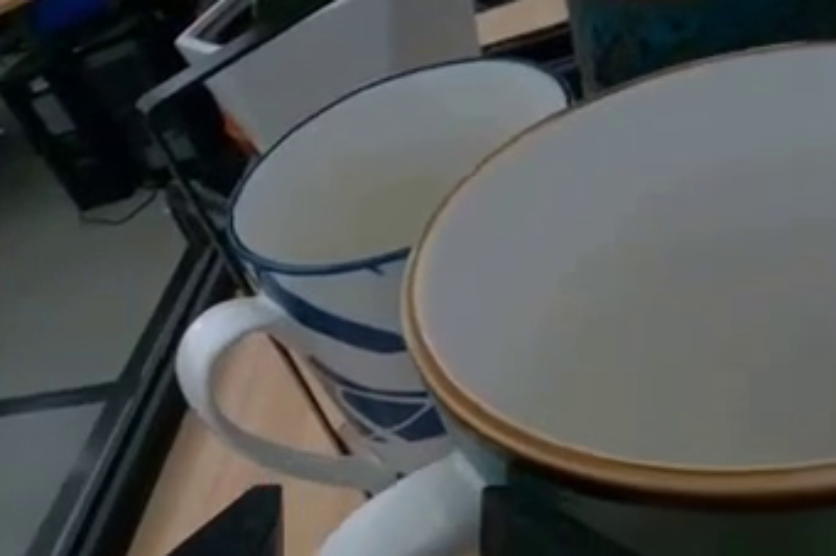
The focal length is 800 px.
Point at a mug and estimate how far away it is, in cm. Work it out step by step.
Pixel: (337, 197)
Endpoints: (286, 474), (427, 66)
Size in pixels = √((427 − 286)² + (474 − 66)²) = 432 px
Real size ≈ 11.3 cm
Distance from the camera = focal length × real size ÷ size in pixels = 800 × 11.3 ÷ 432 = 20.9 cm
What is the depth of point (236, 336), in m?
0.188
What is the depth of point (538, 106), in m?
0.179
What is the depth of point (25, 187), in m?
3.547
